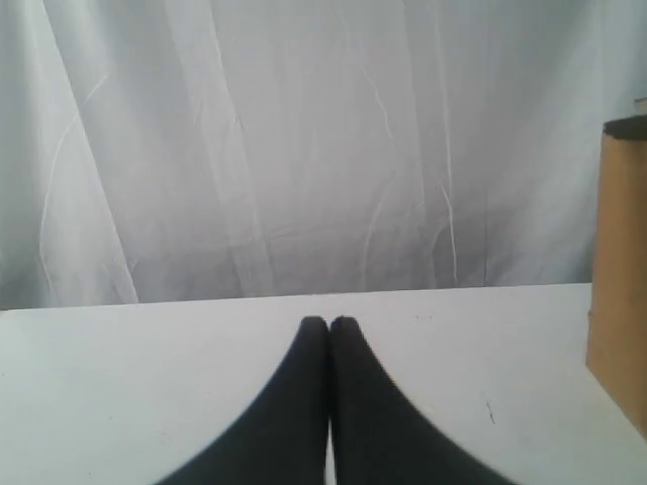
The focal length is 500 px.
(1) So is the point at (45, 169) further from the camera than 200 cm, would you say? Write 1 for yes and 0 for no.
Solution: 0
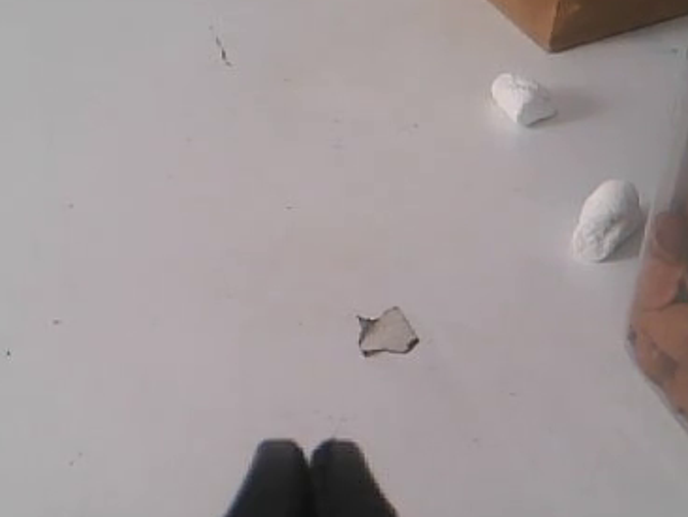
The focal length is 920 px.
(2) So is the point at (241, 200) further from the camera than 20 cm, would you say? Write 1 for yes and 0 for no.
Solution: 1
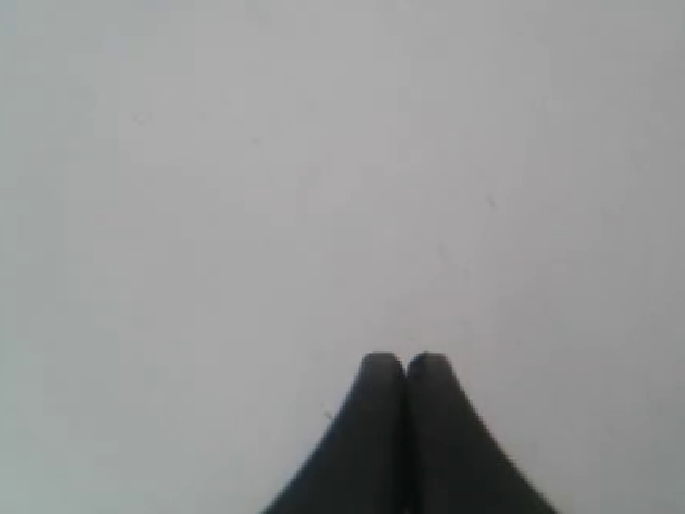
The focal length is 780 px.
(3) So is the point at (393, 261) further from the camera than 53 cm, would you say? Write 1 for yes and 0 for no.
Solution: 0
